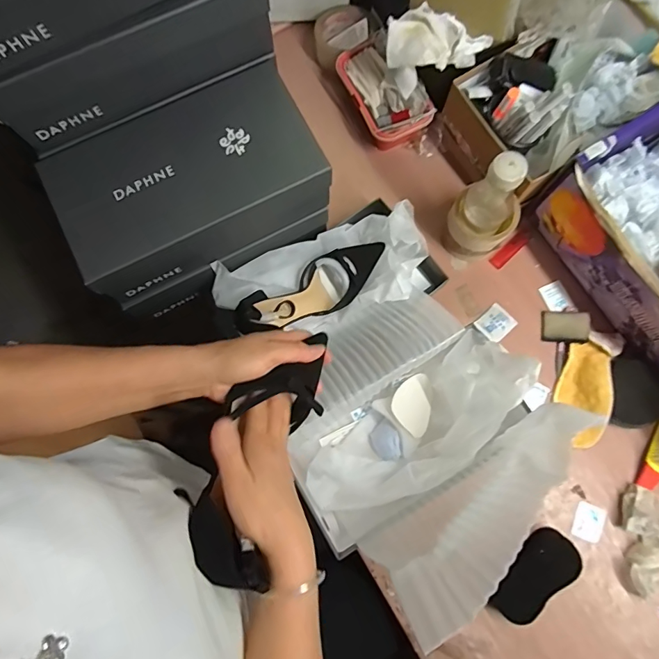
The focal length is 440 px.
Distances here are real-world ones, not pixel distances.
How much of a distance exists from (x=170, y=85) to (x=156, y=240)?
179 millimetres

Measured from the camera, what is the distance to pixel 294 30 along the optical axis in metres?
0.75

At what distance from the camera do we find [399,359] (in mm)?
564

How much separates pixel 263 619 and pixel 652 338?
22.59 inches

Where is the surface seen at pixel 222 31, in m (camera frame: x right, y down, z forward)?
(-0.111, -0.310, 0.462)

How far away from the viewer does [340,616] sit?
59.0cm

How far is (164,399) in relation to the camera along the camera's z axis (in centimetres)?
41.9

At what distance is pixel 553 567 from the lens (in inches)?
22.23

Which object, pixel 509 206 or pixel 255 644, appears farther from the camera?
pixel 509 206

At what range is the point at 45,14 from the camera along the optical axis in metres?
0.38

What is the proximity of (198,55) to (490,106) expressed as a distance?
15.54 inches

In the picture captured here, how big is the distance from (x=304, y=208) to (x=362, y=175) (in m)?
0.22

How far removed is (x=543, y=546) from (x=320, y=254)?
490mm

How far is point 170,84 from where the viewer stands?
1.647ft

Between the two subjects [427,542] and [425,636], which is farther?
[427,542]

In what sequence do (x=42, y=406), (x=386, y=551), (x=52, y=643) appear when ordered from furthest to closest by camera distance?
(x=386, y=551)
(x=42, y=406)
(x=52, y=643)

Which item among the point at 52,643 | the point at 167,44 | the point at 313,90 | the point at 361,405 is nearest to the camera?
the point at 52,643

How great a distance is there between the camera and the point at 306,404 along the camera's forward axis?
45.4 cm

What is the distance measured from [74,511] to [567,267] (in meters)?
0.68

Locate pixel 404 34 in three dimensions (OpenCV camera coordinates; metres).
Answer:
(0.100, -0.396, 0.595)

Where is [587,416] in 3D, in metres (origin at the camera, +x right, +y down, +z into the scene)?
(0.226, 0.076, 0.388)

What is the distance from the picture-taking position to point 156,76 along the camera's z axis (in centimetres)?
48.1
